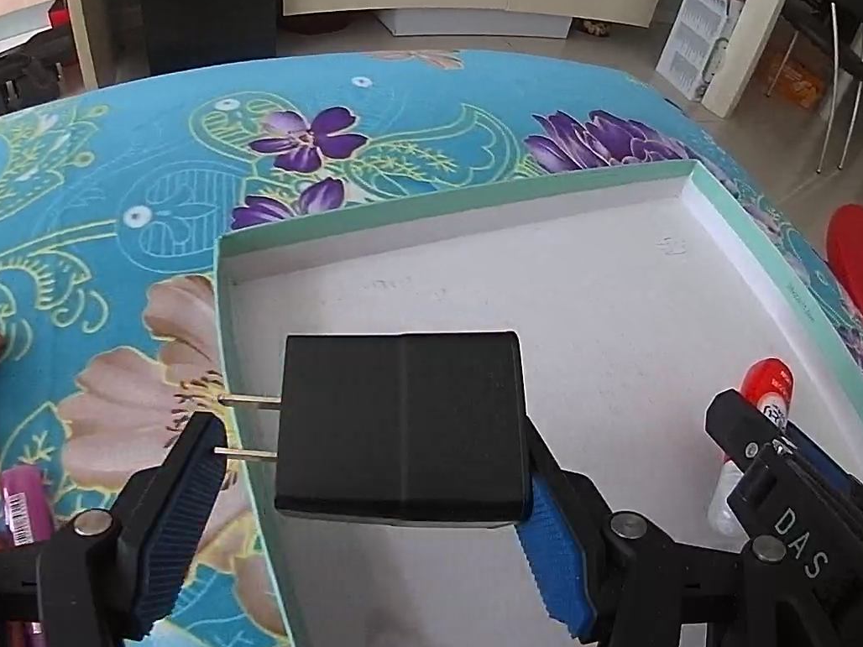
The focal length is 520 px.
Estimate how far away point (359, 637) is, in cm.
14.1
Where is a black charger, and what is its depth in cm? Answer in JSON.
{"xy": [401, 429], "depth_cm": 9.6}
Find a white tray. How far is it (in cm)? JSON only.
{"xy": [640, 299], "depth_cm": 23.6}
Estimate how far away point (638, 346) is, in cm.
21.7
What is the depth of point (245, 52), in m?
1.146
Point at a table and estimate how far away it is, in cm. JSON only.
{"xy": [53, 198], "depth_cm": 25.2}
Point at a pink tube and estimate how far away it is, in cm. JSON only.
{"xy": [23, 504], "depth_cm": 15.0}
